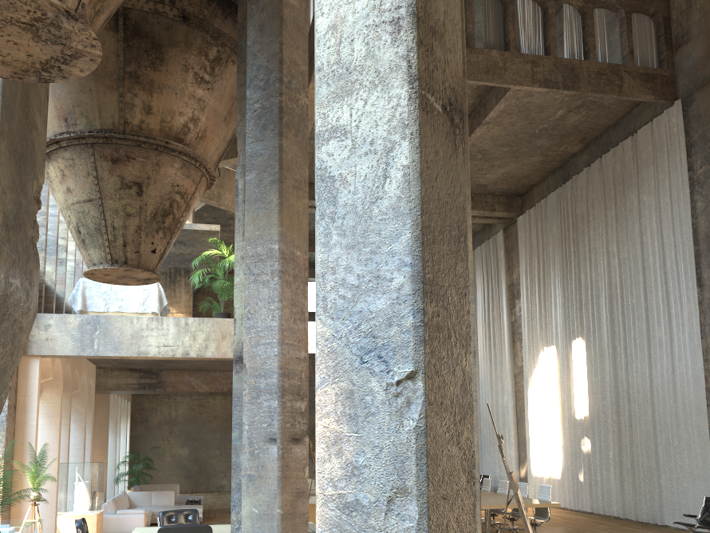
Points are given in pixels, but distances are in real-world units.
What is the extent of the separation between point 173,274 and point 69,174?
58.1 feet

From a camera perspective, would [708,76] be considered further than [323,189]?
Yes

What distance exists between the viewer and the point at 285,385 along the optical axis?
444 cm

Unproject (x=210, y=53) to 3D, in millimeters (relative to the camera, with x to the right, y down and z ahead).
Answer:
(-1502, -2191, 7579)

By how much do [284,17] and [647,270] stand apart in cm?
1244

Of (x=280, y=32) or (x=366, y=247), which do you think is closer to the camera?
(x=366, y=247)

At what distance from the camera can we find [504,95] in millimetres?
14854

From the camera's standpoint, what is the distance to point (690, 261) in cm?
1400

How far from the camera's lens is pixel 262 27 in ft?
16.8

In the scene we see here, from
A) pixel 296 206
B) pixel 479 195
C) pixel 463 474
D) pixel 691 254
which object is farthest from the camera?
pixel 479 195

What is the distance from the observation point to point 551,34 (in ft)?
48.7

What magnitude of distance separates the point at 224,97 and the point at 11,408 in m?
6.67

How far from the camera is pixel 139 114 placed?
7.30 m

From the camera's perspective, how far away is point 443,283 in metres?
1.83

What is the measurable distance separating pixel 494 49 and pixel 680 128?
411 cm

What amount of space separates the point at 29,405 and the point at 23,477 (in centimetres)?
118

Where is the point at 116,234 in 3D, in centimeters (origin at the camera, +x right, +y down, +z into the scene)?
(-251, -32, 747)

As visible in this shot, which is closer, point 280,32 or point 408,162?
point 408,162

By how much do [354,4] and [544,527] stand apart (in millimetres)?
14550

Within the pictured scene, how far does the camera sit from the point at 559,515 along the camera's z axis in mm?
16927

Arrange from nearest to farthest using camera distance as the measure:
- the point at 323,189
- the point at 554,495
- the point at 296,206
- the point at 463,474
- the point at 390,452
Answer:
the point at 390,452 → the point at 463,474 → the point at 323,189 → the point at 296,206 → the point at 554,495

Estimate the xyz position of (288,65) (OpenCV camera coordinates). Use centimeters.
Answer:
(-46, -136, 500)

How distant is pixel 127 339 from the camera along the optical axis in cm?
1198
